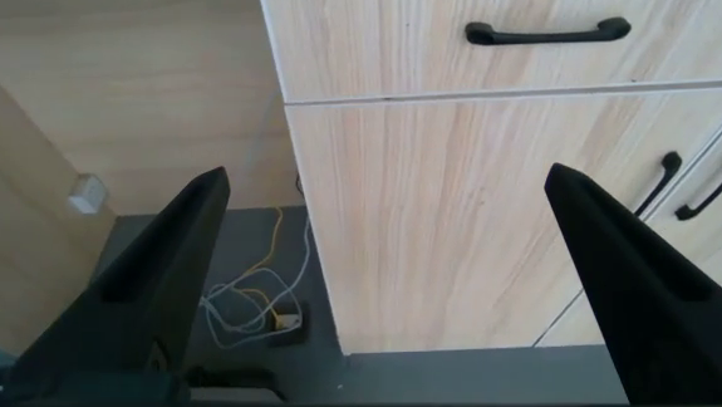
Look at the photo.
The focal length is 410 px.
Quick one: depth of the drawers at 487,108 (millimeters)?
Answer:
405 mm.
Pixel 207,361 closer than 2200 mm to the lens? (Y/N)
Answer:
Y.
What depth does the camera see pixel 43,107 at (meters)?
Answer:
1.007 m.
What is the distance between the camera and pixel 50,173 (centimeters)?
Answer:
110.5 cm.
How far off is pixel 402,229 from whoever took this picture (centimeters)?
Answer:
58.4 cm.
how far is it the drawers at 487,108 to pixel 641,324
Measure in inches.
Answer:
13.8 in.
